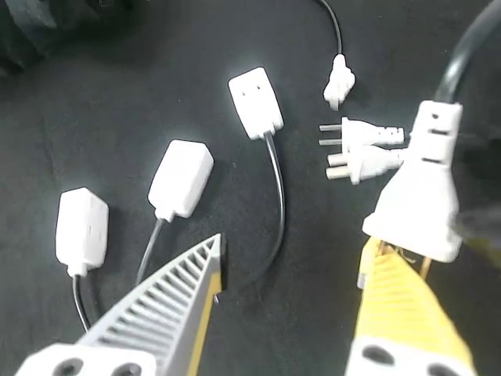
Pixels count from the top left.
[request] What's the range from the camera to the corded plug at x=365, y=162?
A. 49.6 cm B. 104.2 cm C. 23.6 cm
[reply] C
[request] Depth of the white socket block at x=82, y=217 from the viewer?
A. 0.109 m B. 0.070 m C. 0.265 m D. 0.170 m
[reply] C
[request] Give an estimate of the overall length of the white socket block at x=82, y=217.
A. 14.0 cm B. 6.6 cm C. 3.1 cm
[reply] B
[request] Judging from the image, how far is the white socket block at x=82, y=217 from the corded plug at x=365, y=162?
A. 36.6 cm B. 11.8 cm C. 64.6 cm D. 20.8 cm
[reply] D
